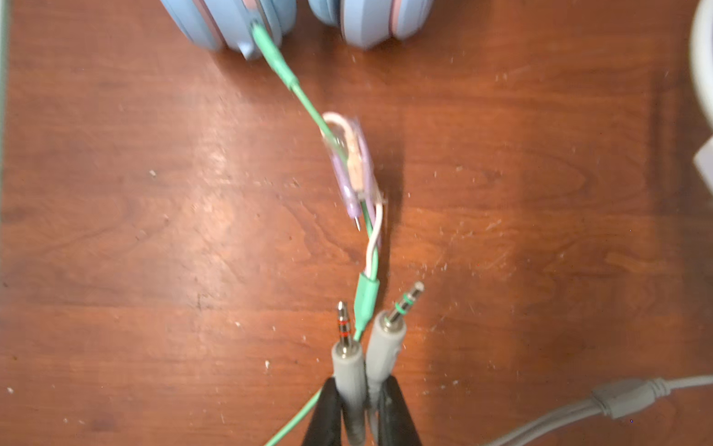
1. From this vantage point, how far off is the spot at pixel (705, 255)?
Looks like 0.186 m.
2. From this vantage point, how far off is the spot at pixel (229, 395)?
Looks like 0.182 m.
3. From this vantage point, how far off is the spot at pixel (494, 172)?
Looks like 0.183 m.
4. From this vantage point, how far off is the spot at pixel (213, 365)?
Looks like 0.182 m.
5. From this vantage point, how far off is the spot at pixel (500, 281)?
Looks like 0.184 m.
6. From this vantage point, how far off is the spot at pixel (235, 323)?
Looks like 0.182 m.
